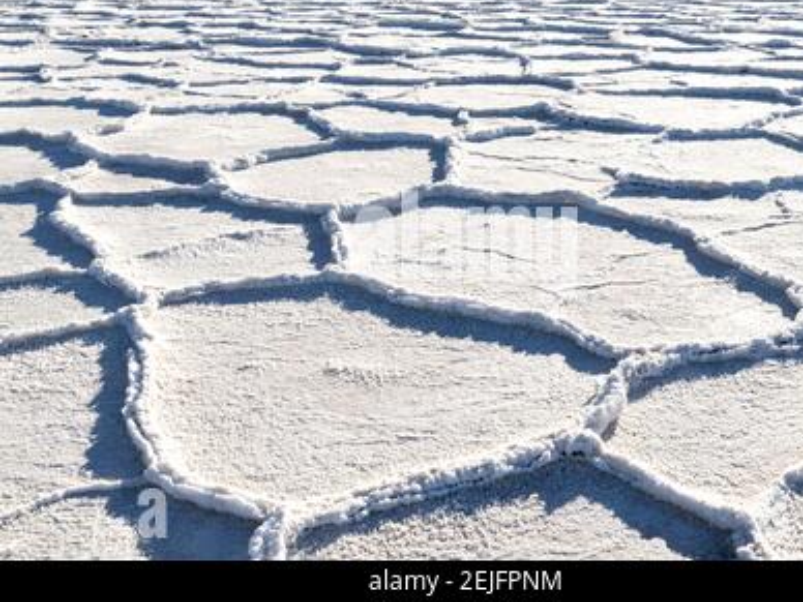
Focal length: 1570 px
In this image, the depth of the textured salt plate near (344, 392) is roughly 4.4 meters.
